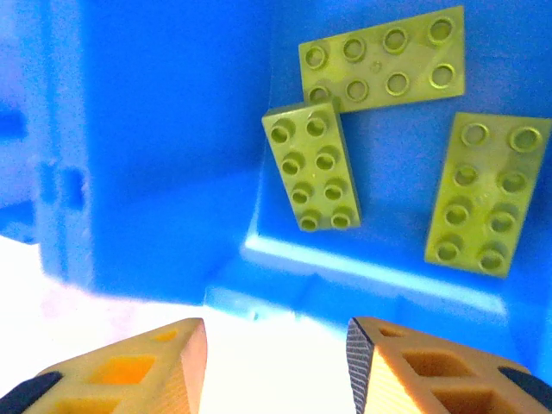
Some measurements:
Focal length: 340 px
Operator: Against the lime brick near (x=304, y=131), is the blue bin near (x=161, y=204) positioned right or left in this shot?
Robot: left
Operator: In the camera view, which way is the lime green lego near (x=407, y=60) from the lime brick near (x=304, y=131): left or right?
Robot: right
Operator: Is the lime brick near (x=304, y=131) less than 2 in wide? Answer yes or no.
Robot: yes
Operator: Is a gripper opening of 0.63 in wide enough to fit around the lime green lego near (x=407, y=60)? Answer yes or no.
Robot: no
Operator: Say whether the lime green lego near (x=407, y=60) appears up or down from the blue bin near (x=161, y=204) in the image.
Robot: up
